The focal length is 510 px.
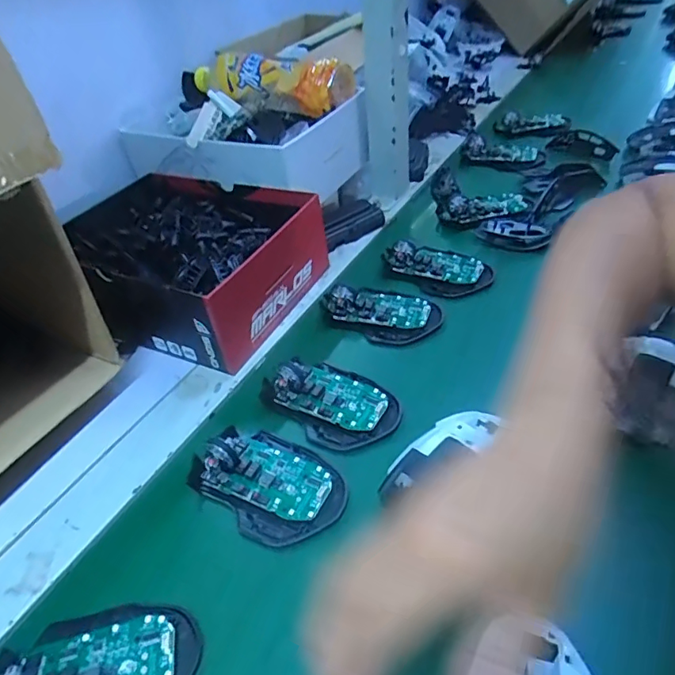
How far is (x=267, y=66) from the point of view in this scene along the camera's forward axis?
614 mm

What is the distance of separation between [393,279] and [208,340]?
20.6cm

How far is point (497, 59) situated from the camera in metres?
1.045

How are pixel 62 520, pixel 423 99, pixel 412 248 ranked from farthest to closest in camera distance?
1. pixel 423 99
2. pixel 412 248
3. pixel 62 520

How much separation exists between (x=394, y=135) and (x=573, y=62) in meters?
0.608

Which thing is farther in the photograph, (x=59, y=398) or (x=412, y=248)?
(x=412, y=248)

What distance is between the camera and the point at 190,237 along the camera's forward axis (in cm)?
55.6

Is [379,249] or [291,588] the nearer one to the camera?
[291,588]

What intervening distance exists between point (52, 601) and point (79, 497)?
0.075 metres

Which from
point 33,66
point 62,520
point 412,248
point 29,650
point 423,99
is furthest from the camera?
point 423,99

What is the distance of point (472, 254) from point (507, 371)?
152 millimetres

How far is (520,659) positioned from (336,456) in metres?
0.175

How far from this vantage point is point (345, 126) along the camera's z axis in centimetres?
59.9

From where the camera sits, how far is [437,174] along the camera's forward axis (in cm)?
68.6

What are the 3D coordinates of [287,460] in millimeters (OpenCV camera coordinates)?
(-37, 91, 380)

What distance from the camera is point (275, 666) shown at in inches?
11.26

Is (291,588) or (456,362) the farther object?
(456,362)

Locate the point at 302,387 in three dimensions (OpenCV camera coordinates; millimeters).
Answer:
(-29, 42, 424)

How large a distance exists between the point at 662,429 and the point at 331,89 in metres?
0.483

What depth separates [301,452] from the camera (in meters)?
0.391

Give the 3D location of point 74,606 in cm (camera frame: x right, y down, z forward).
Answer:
(-16.6, 17.0, 32.3)

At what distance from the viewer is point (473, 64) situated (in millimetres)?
1050

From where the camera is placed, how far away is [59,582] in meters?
0.337
